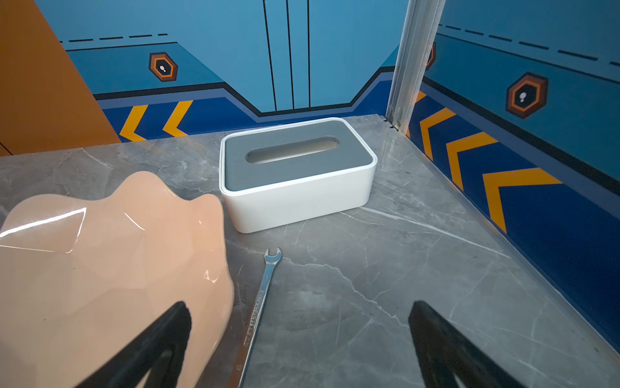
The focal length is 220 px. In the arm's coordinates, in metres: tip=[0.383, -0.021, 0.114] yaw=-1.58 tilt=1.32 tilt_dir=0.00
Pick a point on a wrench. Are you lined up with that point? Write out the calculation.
Wrench: at (260, 309)
Where the gripper would land if it went straight down: (305, 372)
Error right in the image ≈ -0.040 m
Error up in the image ≈ 0.042 m
Image right, in the arm's axes = (cos(yaw), sin(yaw)) = (cos(-1.58), sin(-1.58)) = (-0.009, -1.000)
Image up, in the arm's axes = (-sin(yaw), cos(yaw)) = (1.000, -0.009)
Move = error right · image right + error up · image up = -0.040 · (-0.009, -1.000) + 0.042 · (1.000, -0.009) = (0.042, 0.040) m
Goal = tip + move = (0.383, -0.021) + (0.042, 0.040) = (0.425, 0.019) m
Distance to move = √(0.042² + 0.040²) = 0.058 m
Lined up (within 0.02 m)? 0.058 ≥ 0.02, so no
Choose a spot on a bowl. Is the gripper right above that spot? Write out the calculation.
Bowl: at (100, 268)
Where the gripper would land if it went straight down: (305, 372)
Error right in the image ≈ -0.202 m
Error up in the image ≈ 0.077 m
Image right, in the arm's axes = (cos(yaw), sin(yaw)) = (cos(-1.58), sin(-1.58)) = (-0.009, -1.000)
Image up, in the arm's axes = (-sin(yaw), cos(yaw)) = (1.000, -0.009)
Move = error right · image right + error up · image up = -0.202 · (-0.009, -1.000) + 0.077 · (1.000, -0.009) = (0.079, 0.201) m
Goal = tip + move = (0.383, -0.021) + (0.079, 0.201) = (0.462, 0.180) m
Distance to move = √(0.079² + 0.201²) = 0.216 m
Lined up (within 0.02 m)? 0.216 ≥ 0.02, so no
